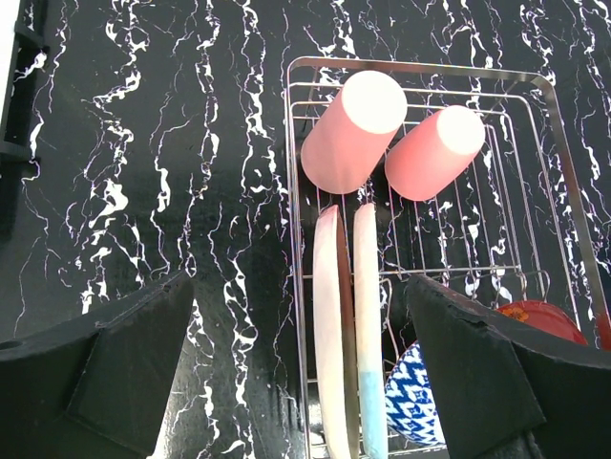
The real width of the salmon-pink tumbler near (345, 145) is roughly 0.07 m.
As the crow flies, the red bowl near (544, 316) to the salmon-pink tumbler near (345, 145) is 0.26 m.
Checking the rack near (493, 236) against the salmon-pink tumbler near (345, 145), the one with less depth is the salmon-pink tumbler.
